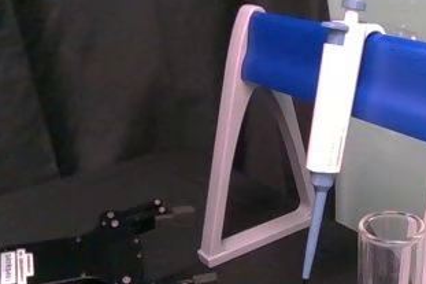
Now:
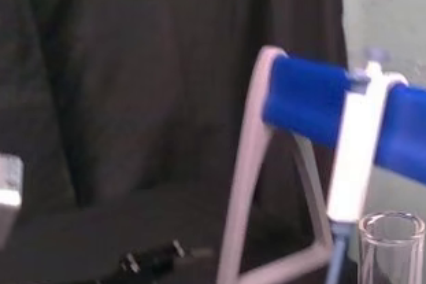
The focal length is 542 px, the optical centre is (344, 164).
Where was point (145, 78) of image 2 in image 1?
[125, 45]
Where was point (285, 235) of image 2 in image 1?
[270, 200]
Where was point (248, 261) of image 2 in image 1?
[232, 223]
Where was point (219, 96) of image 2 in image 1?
[201, 63]
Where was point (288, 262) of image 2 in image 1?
[273, 224]
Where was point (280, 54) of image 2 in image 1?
[258, 10]
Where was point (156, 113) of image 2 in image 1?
[137, 80]
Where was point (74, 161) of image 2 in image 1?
[55, 130]
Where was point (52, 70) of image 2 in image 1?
[28, 37]
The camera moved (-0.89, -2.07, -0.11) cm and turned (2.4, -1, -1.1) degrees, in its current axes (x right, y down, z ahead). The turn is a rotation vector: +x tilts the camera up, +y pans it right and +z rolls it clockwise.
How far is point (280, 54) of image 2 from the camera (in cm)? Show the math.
In image 1: (258, 10)
Lens distortion: small
With the camera's turn undone = (258, 10) rotated by (-2.4, 1, 1.1) degrees = (271, 33)
Parallax in y = 33 − 54 = -21 px
Pixels from centre = 33 − 164 = -131 px
Depth = (focal length × move down − pixels from centre × move ahead) / parallax = (542 × (-2.07) − (-131) × (-0.11)) / (-21) = (-1121.94 − 14.41) / (-21) = -1136.35 / (-21) = 54.1 cm
